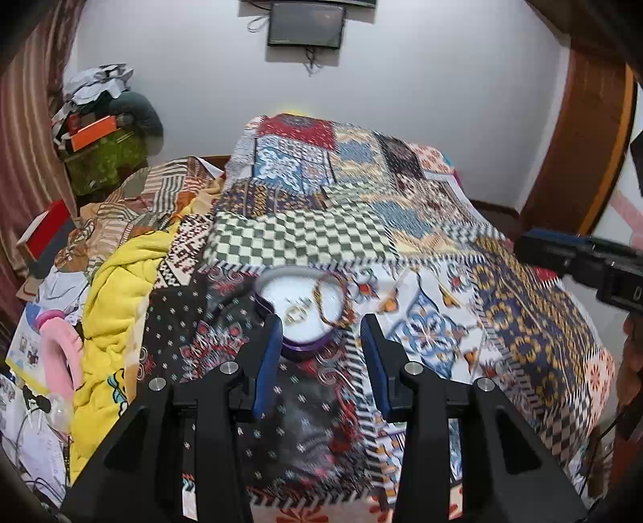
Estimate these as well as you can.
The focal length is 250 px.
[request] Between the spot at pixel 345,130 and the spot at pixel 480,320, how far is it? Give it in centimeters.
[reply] Close to 71.4 centimeters.
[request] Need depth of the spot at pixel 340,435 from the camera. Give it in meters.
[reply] Approximately 0.165 meters.
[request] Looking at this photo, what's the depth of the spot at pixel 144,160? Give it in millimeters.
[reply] Close to 1269 millimeters.
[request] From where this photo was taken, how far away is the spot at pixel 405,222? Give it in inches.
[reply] The spot at pixel 405,222 sits about 15.9 inches away.
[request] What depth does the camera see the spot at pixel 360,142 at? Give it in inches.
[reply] That's 28.6 inches.
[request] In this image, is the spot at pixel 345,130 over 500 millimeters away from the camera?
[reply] yes
